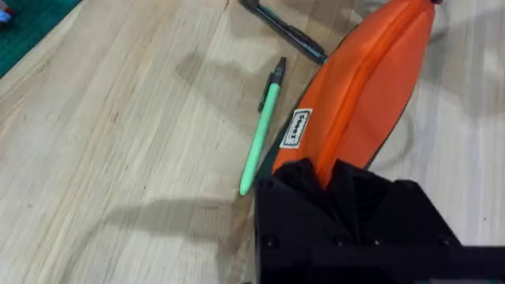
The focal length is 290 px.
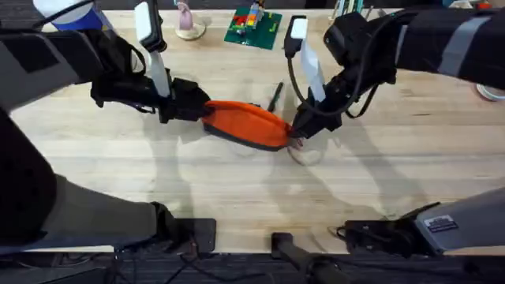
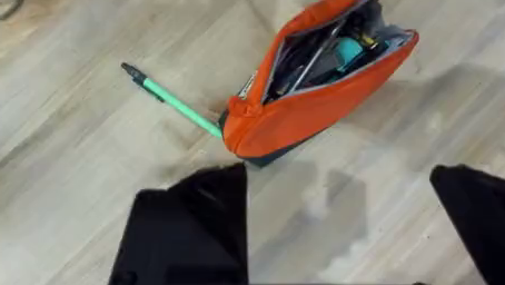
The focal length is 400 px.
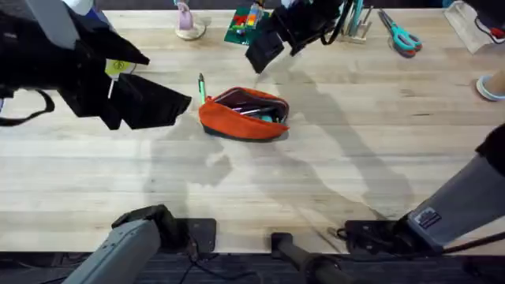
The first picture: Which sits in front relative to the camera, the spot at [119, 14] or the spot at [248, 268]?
the spot at [248, 268]

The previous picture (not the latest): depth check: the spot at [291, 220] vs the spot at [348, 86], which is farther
the spot at [291, 220]

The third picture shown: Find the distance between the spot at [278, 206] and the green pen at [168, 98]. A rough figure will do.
18 cm

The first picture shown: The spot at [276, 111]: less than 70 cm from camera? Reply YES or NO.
YES

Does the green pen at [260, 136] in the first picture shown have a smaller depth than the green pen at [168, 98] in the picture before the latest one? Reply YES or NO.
YES

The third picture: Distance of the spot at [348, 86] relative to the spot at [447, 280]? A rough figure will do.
26 cm

